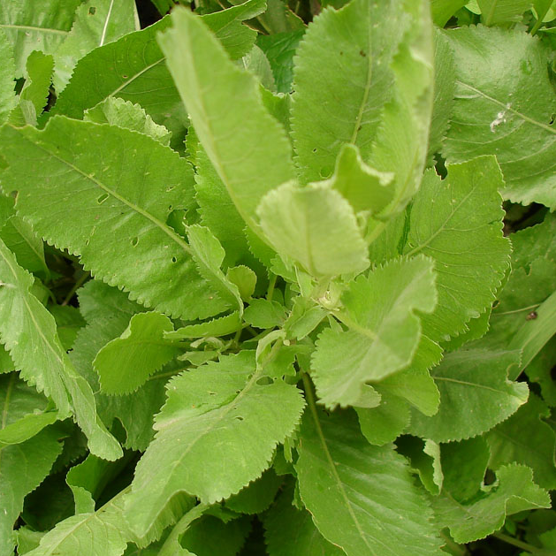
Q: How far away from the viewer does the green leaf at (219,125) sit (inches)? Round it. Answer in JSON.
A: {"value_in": 11}
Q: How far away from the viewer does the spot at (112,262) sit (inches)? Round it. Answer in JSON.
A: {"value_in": 15}
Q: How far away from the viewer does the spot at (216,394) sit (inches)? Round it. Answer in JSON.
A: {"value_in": 14}
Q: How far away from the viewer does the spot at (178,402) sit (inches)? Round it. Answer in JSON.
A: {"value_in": 14}
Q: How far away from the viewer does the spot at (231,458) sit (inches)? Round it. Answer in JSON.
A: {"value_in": 13}
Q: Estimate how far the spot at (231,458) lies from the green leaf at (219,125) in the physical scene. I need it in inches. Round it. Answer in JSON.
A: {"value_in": 5}
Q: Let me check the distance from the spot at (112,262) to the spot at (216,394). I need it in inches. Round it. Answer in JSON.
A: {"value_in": 3}
